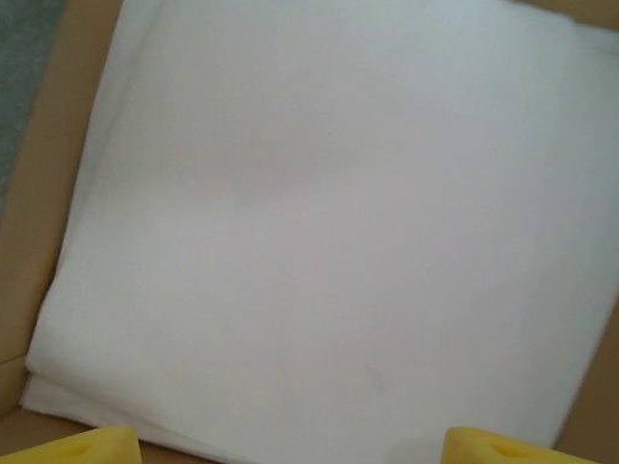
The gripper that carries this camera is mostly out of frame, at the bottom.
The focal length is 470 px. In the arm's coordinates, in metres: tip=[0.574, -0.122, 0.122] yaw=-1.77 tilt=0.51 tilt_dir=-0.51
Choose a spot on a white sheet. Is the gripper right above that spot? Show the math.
White sheet: at (352, 246)
Going straight down, the gripper lands at: (257, 377)
Error right in the image ≈ 0.036 m
Error up in the image ≈ 0.047 m
Image right, in the arm's axes = (cos(yaw), sin(yaw)) = (cos(-1.77), sin(-1.77)) = (-0.198, -0.980)
Image up, in the arm's axes = (-sin(yaw), cos(yaw)) = (0.980, -0.198)
Move = error right × image right + error up × image up = 0.036 × (-0.198, -0.980) + 0.047 × (0.980, -0.198) = (0.039, -0.045) m
New position = tip + move = (0.574, -0.122) + (0.039, -0.045) = (0.613, -0.167) m
Length of the move = √(0.039² + (-0.045)²) = 0.060 m
Lined up (within 0.02 m)? 0.060 ≥ 0.02, so no
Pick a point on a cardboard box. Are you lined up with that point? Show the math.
Cardboard box: at (608, 425)
Going straight down, the gripper lands at: (257, 377)
Error right in the image ≈ 0.122 m
Error up in the image ≈ -0.018 m
Image right, in the arm's axes = (cos(yaw), sin(yaw)) = (cos(-1.77), sin(-1.77)) = (-0.198, -0.980)
Image up, in the arm's axes = (-sin(yaw), cos(yaw)) = (0.980, -0.198)
Move = error right × image right + error up × image up = 0.122 × (-0.198, -0.980) + (-0.018) × (0.980, -0.198) = (-0.042, -0.116) m
New position = tip + move = (0.574, -0.122) + (-0.042, -0.116) = (0.532, -0.238) m
Length of the move = √((-0.042)² + (-0.116)²) = 0.123 m
Lined up (within 0.02 m)? 0.123 ≥ 0.02, so no
